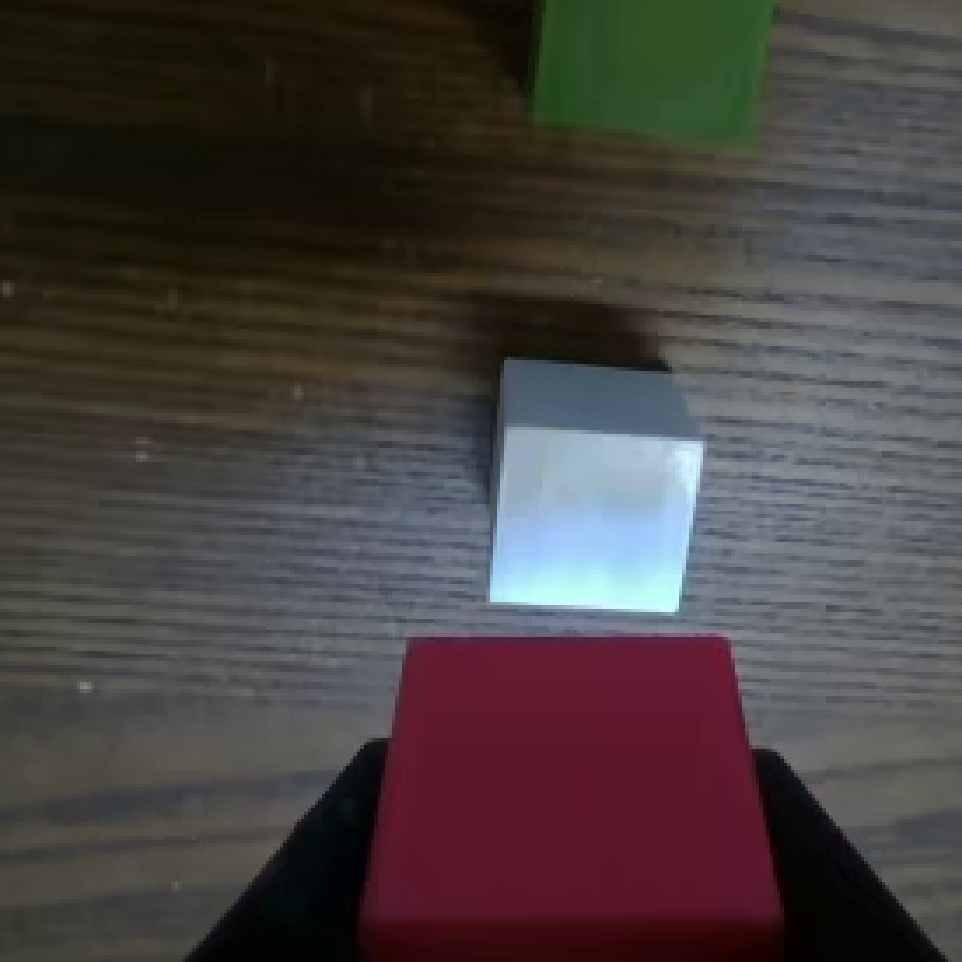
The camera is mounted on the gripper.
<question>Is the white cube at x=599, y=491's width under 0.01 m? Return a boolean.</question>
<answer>False</answer>
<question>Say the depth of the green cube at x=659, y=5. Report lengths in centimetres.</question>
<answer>Around 12.5 cm.</answer>
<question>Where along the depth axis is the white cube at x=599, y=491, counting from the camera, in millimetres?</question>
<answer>Around 147 mm.</answer>
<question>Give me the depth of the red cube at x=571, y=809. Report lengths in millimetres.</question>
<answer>Around 76 mm.</answer>
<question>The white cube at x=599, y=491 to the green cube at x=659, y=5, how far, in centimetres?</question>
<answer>Around 6.0 cm.</answer>
